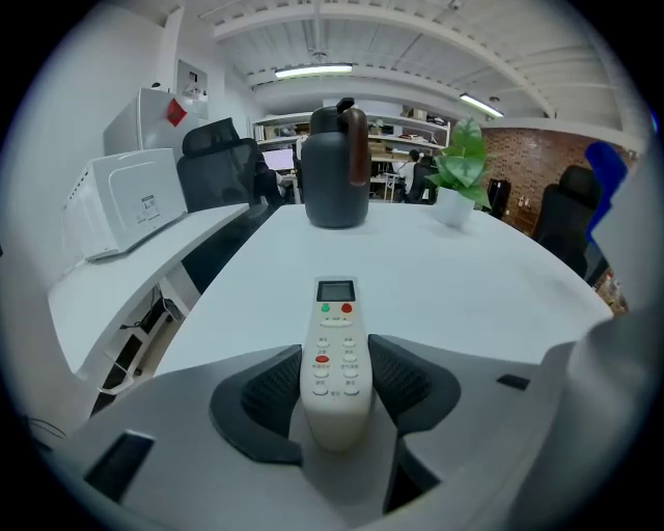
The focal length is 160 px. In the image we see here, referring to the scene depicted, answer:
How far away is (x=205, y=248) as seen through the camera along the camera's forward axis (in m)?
0.366

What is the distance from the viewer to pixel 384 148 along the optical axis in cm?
250.7

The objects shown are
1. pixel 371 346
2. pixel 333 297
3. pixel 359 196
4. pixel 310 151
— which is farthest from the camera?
pixel 359 196

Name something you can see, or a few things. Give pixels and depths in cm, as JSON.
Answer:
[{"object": "dark jug", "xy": [334, 165], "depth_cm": 23.1}, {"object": "white remote control", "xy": [334, 347], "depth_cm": 9.4}]

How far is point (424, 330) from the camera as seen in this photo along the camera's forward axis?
0.120 m

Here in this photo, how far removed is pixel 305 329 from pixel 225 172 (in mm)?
1014

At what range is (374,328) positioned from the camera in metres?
0.126

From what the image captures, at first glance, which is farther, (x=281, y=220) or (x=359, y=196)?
(x=281, y=220)

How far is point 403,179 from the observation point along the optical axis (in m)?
2.388

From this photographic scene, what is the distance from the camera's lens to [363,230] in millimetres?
297

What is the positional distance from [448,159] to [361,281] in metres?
0.362

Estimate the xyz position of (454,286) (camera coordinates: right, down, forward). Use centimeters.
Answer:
(14.7, 3.0, 16.2)

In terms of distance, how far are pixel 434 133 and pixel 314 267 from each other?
439.8 centimetres

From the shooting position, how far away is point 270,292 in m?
0.163

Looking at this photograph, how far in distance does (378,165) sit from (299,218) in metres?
3.444

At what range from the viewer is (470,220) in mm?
378

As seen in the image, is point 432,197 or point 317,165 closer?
point 317,165

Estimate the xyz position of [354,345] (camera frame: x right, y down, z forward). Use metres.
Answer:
(0.013, 0.055, 0.094)
